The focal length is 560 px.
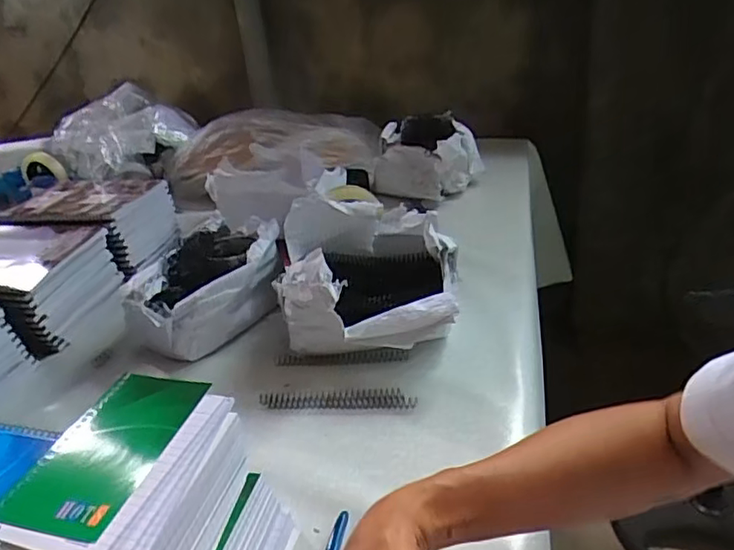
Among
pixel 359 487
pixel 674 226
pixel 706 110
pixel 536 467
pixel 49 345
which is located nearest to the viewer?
pixel 536 467

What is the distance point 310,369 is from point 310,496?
0.18m

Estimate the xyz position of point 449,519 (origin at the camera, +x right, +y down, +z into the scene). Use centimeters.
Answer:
(5.0, 14.7, 33.9)

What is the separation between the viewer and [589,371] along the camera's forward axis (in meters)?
1.42

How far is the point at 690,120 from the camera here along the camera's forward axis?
1.38 metres

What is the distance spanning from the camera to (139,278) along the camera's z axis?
2.217 ft

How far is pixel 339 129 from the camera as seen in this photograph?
118.2cm

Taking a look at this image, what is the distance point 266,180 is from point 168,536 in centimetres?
62.3

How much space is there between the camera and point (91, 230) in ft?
2.52

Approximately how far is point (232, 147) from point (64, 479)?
0.80 metres

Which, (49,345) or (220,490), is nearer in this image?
(220,490)

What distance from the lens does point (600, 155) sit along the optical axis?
4.529ft

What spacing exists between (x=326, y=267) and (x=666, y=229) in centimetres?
134.2

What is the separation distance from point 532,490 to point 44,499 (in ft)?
0.98

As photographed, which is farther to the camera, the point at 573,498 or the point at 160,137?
the point at 160,137

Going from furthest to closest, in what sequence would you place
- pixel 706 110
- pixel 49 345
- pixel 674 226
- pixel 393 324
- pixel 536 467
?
pixel 674 226 > pixel 706 110 > pixel 49 345 > pixel 393 324 > pixel 536 467

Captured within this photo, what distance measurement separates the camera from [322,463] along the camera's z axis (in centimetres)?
52.3

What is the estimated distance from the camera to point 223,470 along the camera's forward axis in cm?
38.8

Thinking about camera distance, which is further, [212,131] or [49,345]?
[212,131]

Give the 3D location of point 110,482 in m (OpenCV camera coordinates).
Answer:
(-0.155, 0.125, 0.341)

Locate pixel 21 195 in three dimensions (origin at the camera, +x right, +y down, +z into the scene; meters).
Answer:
(-0.729, -0.168, 1.191)

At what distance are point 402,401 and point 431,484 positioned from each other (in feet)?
0.77

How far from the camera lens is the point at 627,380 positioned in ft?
4.40
